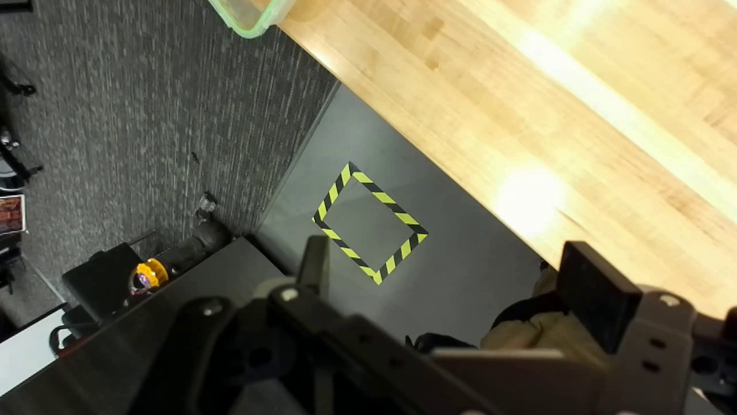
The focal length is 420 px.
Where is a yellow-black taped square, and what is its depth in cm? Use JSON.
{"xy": [394, 205], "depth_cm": 192.1}
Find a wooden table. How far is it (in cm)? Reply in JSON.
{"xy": [460, 86], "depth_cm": 51.8}
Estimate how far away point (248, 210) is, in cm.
257.4
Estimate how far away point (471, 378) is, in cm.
8.6
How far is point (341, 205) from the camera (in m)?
2.118
